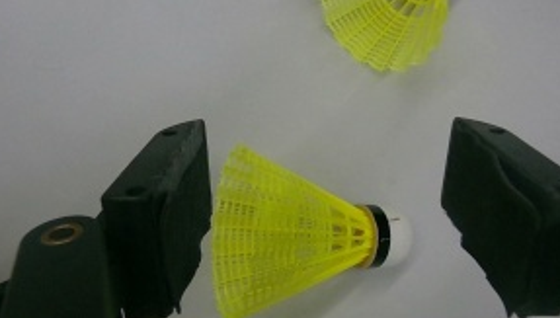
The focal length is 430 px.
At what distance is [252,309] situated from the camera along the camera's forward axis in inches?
5.62

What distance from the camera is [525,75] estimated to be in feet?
0.74

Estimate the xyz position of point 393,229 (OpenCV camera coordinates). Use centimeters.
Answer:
(4.5, 2.8, 16.6)

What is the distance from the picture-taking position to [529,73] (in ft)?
0.74

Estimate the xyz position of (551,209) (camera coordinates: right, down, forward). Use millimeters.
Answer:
(47, 9, 71)

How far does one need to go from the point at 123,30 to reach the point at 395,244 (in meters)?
0.16

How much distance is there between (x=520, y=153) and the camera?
8.5cm

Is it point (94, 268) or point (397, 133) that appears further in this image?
point (397, 133)

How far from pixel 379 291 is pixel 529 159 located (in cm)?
11.7

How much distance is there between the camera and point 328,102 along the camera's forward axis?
21.0cm

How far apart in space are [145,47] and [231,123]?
57mm

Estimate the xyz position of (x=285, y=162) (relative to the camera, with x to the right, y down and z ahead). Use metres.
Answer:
(0.003, 0.002, 0.198)

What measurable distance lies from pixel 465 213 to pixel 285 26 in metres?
0.15

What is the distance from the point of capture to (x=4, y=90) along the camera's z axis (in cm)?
19.6

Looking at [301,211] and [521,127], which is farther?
[521,127]

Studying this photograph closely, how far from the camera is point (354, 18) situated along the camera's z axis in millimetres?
219

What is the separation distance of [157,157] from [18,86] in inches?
5.74

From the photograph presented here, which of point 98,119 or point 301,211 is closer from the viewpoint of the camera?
point 301,211

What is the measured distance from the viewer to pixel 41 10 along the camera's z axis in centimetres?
21.0

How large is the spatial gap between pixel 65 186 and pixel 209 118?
2.72 inches

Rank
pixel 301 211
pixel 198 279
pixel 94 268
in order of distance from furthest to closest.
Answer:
pixel 198 279 → pixel 301 211 → pixel 94 268

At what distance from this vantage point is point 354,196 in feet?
0.65

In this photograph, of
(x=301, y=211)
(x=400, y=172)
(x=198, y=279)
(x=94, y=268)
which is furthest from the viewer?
(x=400, y=172)
